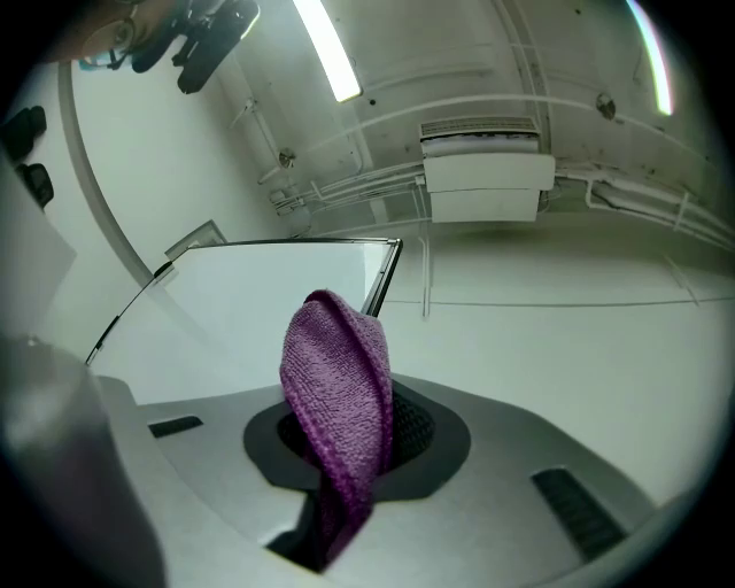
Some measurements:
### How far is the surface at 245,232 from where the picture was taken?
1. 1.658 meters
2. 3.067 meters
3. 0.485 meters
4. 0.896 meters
1

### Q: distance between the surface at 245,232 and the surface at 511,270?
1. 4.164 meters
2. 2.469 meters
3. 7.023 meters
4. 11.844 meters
2

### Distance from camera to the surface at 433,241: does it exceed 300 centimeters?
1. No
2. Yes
1

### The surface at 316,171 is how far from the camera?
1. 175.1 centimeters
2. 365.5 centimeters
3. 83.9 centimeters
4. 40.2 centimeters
1

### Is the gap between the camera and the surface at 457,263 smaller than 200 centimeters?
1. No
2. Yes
2

